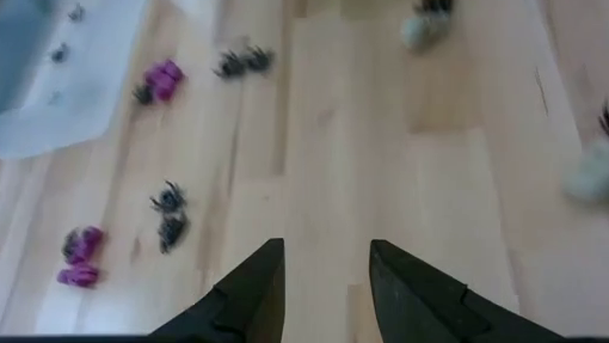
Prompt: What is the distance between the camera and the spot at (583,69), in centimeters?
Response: 22.8 cm.

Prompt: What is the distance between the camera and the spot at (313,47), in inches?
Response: 12.7 in.

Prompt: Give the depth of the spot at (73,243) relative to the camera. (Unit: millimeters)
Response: 315 mm.

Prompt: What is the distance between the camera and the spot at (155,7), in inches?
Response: 17.8 in.

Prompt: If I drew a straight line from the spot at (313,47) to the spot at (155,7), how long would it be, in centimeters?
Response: 24.0 cm.

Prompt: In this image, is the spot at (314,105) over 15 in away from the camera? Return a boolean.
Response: False

